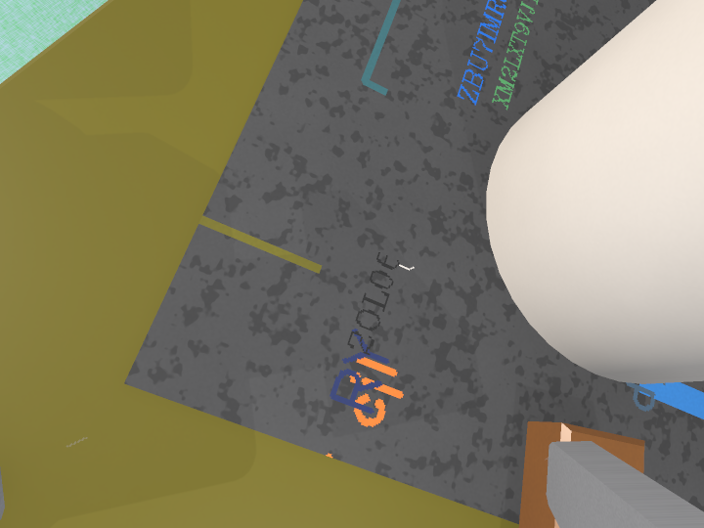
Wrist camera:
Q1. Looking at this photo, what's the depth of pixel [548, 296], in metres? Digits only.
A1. 0.124

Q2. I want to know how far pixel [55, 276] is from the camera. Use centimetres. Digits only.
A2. 10.9

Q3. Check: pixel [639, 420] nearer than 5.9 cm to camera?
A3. No

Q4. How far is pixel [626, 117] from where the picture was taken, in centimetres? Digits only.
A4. 9.5

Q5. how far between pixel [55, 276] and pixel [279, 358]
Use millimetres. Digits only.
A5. 47

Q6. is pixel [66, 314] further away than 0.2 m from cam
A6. No

